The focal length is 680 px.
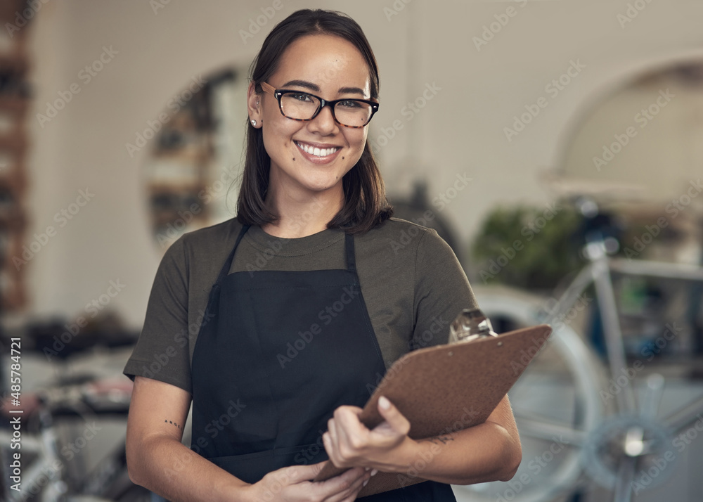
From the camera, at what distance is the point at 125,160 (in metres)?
4.00

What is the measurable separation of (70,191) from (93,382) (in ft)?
6.59

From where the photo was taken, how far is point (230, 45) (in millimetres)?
3986

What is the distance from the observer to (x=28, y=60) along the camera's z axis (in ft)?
12.2

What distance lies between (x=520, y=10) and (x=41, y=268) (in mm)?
3094

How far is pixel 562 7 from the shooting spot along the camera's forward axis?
12.4ft

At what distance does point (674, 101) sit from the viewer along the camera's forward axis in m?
3.62

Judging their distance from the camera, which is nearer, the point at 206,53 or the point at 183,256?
the point at 183,256

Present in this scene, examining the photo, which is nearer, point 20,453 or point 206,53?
point 20,453

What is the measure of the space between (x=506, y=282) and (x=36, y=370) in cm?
239

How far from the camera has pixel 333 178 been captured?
1.16 meters

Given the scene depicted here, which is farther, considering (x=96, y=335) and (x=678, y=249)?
(x=678, y=249)

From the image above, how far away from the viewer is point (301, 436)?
1111 mm

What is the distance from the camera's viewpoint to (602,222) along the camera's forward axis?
2.76 meters

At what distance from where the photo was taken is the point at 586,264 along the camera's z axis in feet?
11.5

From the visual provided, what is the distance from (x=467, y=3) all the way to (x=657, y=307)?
1948 mm

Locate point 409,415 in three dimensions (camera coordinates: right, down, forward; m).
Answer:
(0.08, 0.22, 0.92)

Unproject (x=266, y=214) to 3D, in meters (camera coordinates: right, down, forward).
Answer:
(-0.16, -0.07, 1.26)

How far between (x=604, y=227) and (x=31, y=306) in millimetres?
3072

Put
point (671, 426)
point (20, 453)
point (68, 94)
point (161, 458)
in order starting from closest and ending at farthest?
point (161, 458)
point (20, 453)
point (671, 426)
point (68, 94)

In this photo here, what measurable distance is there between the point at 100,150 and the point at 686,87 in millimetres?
3281

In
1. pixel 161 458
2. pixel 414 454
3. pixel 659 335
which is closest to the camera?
pixel 414 454

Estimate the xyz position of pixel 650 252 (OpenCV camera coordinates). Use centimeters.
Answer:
(158, 1, 361)
